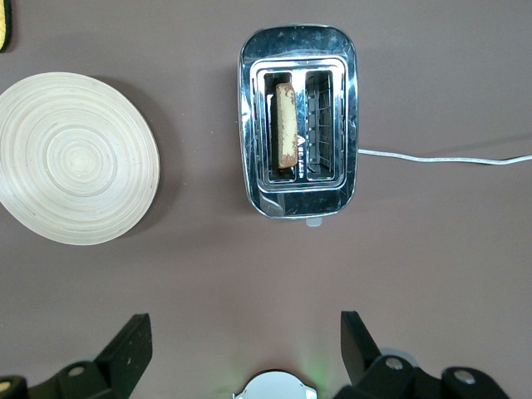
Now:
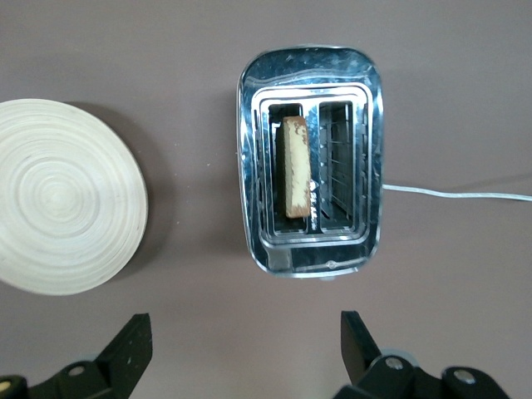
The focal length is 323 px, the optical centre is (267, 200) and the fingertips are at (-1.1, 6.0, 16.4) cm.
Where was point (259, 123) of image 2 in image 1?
[256, 89]
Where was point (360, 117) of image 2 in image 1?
[339, 85]
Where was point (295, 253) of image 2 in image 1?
[286, 197]
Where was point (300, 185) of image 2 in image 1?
[289, 137]
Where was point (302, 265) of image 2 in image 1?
[292, 209]
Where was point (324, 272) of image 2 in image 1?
[310, 214]
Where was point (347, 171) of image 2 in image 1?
[330, 132]
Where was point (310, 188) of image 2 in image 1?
[297, 140]
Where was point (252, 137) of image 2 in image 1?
[250, 100]
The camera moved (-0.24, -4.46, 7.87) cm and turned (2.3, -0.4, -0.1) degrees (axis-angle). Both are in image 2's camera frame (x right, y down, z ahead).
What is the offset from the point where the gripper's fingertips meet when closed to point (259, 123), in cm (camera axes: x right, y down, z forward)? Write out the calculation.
Same point in image 1: (256, 89)
Lens distortion: small
Without the rotation = (256, 89) rotated by (-2.3, 0.4, 0.1) degrees = (259, 103)
Disparity in y = 103 - 123 = -20 px
Pixels from centre = 103 - 200 = -97 px
Depth = (focal length × move down - pixels from centre × move ahead) / disparity = (323 × (-4.46) - (-97) × 7.87) / (-20) = (-1440.58 - (-763.39)) / (-20) = -677.19 / (-20) = 33.9 cm
Right of the camera = (x - centre x) × depth / focal length = (259 - 267) × 33.9 / 323 = -0.8 cm
Down from the camera = (y - centre y) × depth / focal length = (123 - 200) × 33.9 / 323 = -8.1 cm
Offset = (right, down, depth) - fingertips = (-0.8, -8.1, 33.9) - (-1.1, 6.0, 16.4) = (0.3, -14.1, 17.5) cm
Is that point where the fingertips would close? no
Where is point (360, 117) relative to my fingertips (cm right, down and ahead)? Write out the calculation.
Same point in image 1: (339, 85)
Lens distortion: small
Without the rotation = (339, 85) rotated by (-2.3, 0.4, 0.1) degrees = (341, 99)
Disparity in x = 341 - 360 = -19 px
Pixels from centre = 341 - 267 = 74 px
Depth = (focal length × move right - pixels from centre × move ahead) / disparity = (323 × (-0.24) - 74 × 7.87) / (-19) = (-77.52 - 582.38) / (-19) = -659.9 / (-19) = 34.7 cm
Right of the camera = (x - centre x) × depth / focal length = (360 - 267) × 34.7 / 323 = 10.0 cm
Down from the camera = (y - centre y) × depth / focal length = (117 - 200) × 34.7 / 323 = -8.9 cm
Offset = (right, down, depth) - fingertips = (10.0, -8.9, 34.7) - (-1.1, 6.0, 16.4) = (11.1, -14.9, 18.3) cm
Is that point where the fingertips would close? no
